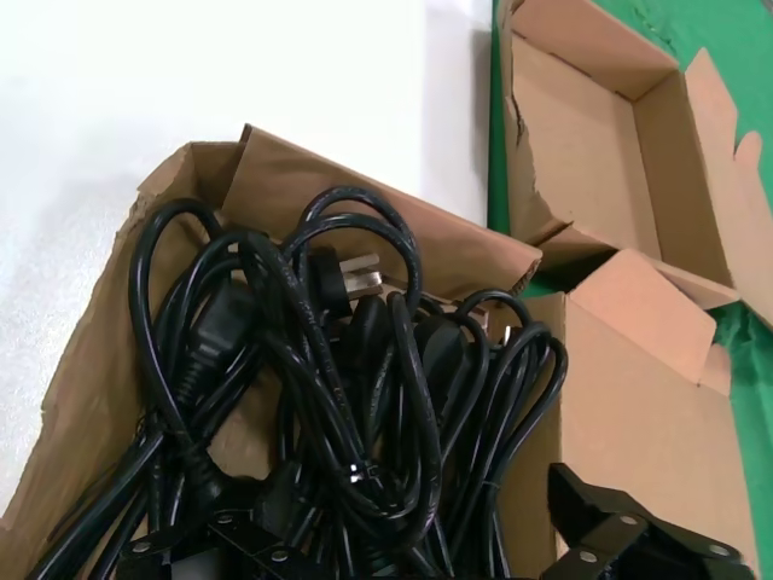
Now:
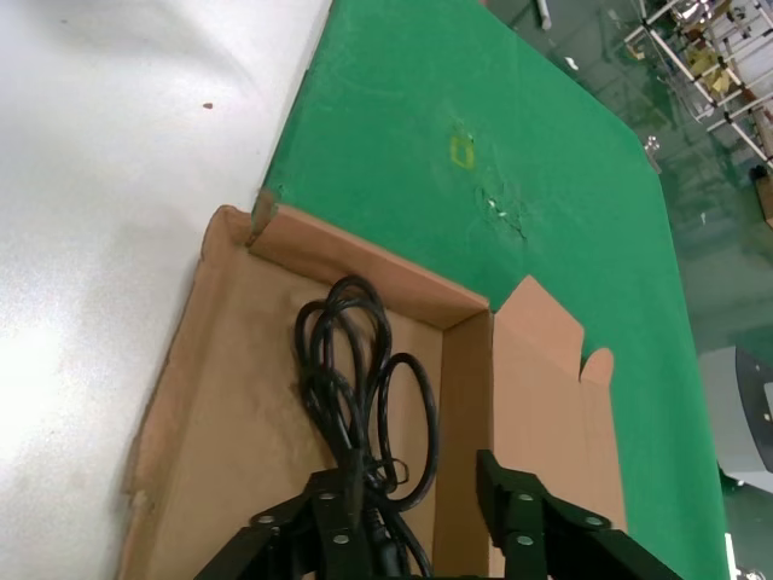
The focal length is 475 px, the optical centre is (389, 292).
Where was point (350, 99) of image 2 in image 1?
out of view
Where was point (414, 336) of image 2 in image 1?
[615, 103]
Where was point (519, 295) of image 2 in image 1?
[698, 62]
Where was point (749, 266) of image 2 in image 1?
out of view
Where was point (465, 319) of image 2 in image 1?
[655, 85]
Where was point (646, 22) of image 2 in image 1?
out of view
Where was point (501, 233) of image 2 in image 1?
[656, 43]
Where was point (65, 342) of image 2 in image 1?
[421, 71]
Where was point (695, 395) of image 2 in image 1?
out of view
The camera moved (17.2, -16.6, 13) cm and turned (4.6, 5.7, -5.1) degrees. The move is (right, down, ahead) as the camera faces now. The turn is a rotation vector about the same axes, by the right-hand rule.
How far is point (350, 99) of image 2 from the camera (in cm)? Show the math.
In image 1: out of view, so can't triangulate
Estimated depth ≈ 42.8 cm
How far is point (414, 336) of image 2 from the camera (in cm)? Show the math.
In image 1: (615, 103)
Lens distortion: small
Without the rotation = (615, 103) rotated by (-4.6, -5.7, 5.1) degrees = (568, 170)
Disparity in y = 170 - 336 = -166 px
Pixels from centre = 170 - 292 = -122 px
Depth = (focal length · move down - pixels from centre · move ahead) / disparity = (475 · (-16.6) - (-122) · 13) / (-166) = (-7885 - (-1586)) / (-166) = -6299 / (-166) = 37.9 cm
